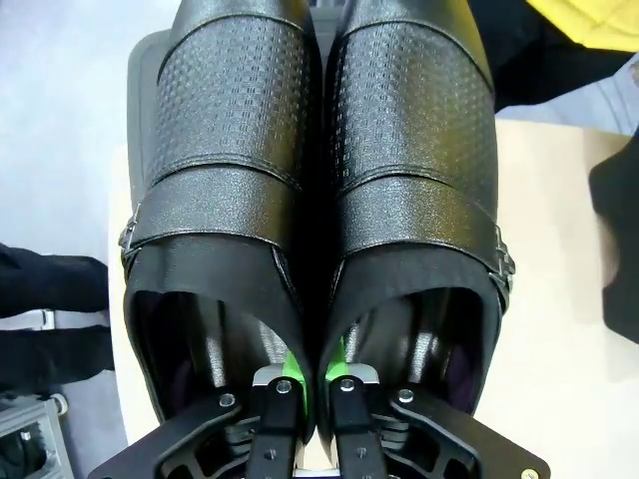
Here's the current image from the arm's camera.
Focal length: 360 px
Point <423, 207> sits 11.4 centimetres from the camera.
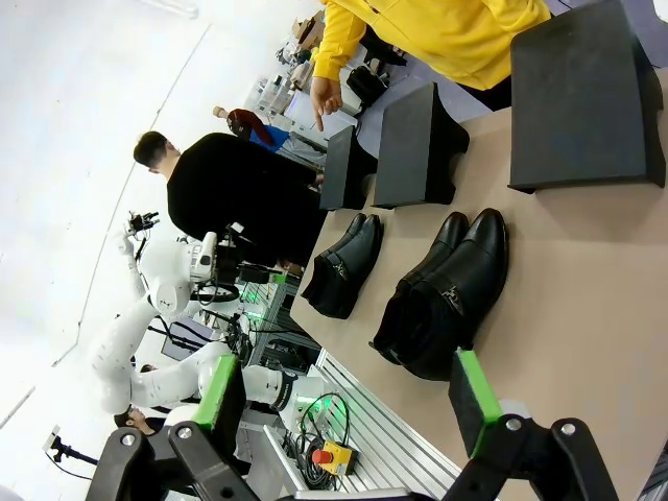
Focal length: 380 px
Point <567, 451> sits 8.5 centimetres from the camera.
